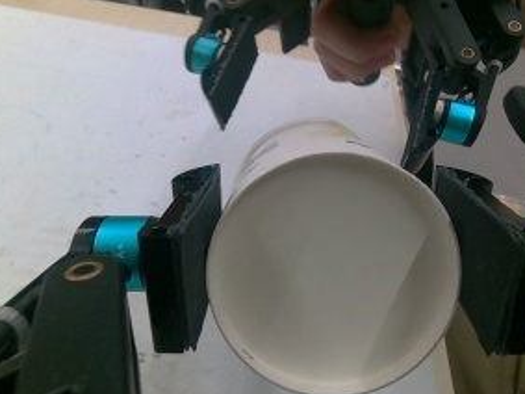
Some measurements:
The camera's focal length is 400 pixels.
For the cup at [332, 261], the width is 5.5 cm.
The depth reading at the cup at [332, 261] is 8.8 cm.
